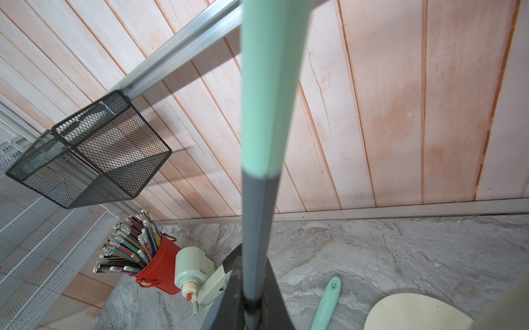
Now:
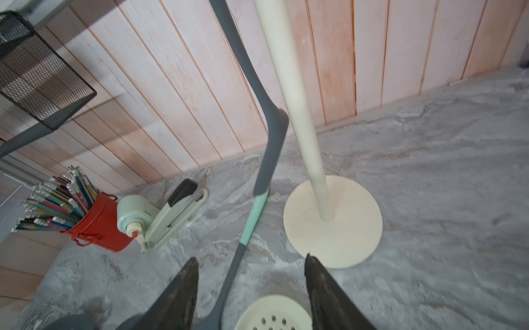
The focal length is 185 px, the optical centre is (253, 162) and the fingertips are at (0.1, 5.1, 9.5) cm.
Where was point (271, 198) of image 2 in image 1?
[344, 299]
